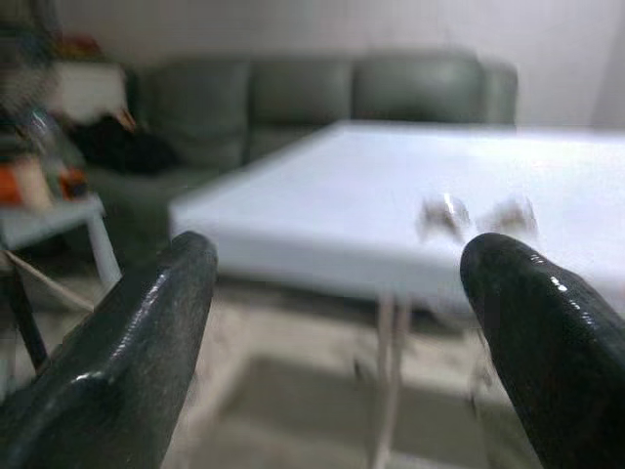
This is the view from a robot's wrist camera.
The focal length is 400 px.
Looking at this photo, what's the depth of the keys @ (445, 216)? Use centimeters. No need to be exact. Leave out the unit.
35

So which is further, the spot at pixel (209, 305) or the spot at pixel (474, 222)?
spot at pixel (474, 222)

Please report the distance between the lens and the spot at pixel (391, 364). Use centimeters. No need to be exact. Leave out the unit.
77

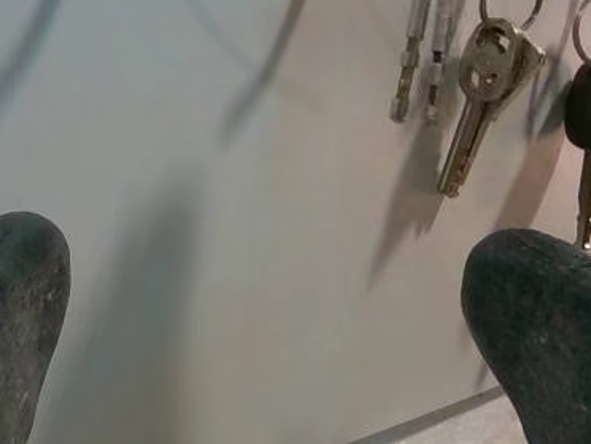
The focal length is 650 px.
Looking at this photo, what's the depth of the spot at pixel (400, 352)? Use centimeters. No need to be exact. Leave out the unit.
23

So which is further, the spot at pixel (266, 242) or the spot at pixel (344, 311)?
spot at pixel (344, 311)

Please report the distance between the lens and the silver key @ (483, 75). Use centimeters. No need to be exact. Leave out the unit.
20

